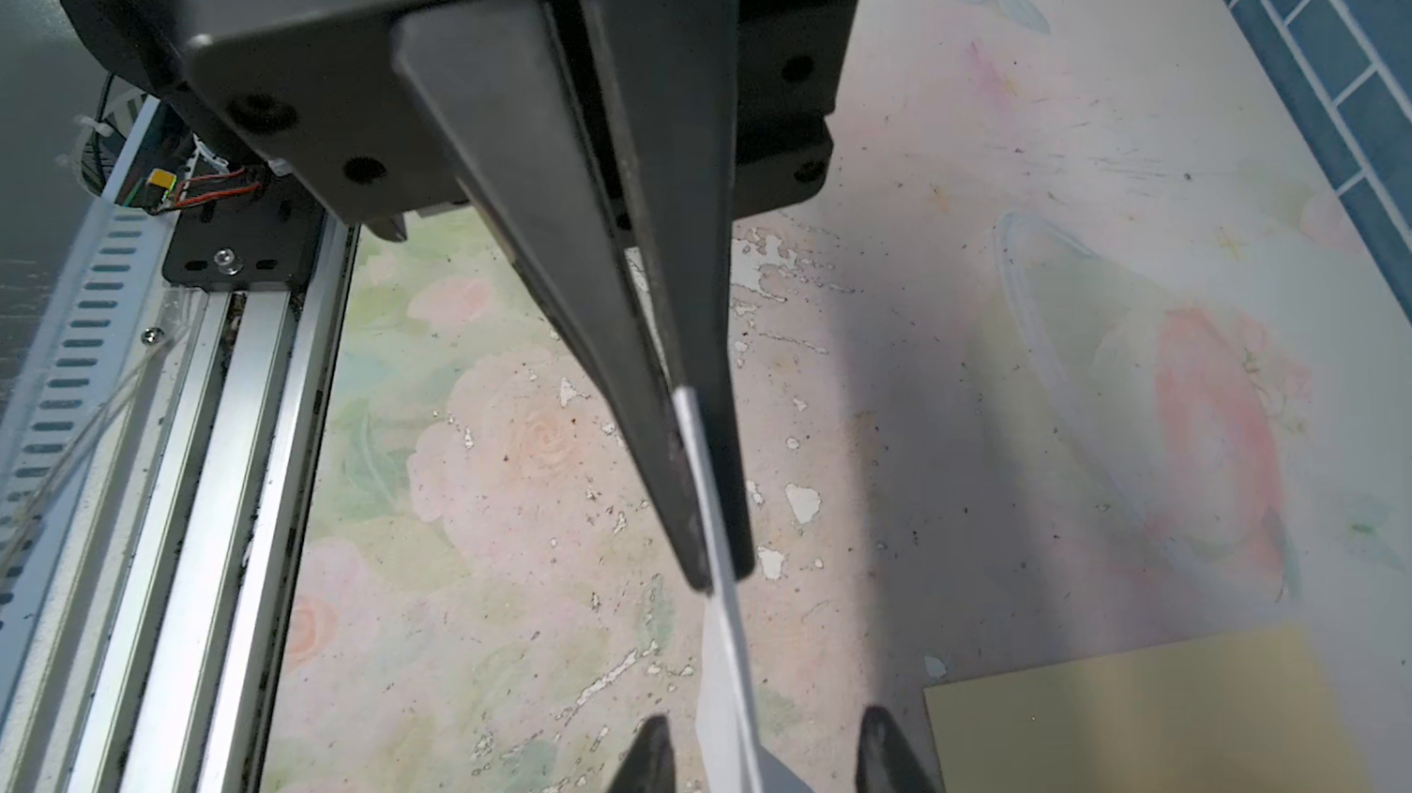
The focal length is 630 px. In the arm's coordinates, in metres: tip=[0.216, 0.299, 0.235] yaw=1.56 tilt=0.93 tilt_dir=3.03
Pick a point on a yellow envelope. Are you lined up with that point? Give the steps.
Yellow envelope: pixel (1132, 763)
Where the gripper would land if it went straight down: (683, 726)
Error right in the picture: about 0.221 m
Error up in the picture: about -0.017 m
Picture right, in the arm's axes = (cos(yaw), sin(yaw)) = (cos(1.56), sin(1.56)) = (0.011, 1.000)
Picture up, in the arm's axes = (-sin(yaw), cos(yaw)) = (-1.000, 0.011)
Move = error right * picture right + error up * picture up = 0.221 * (0.011, 1.000) + (-0.017) * (-1.000, 0.011) = (0.019, 0.221) m
Target = tip + move = (0.216, 0.299) + (0.019, 0.221) = (0.235, 0.520) m
Length of the move = sqrt(0.019^2 + 0.221^2) = 0.222 m
Lined up (within 0.02 m)? 0.222 >= 0.02, so no
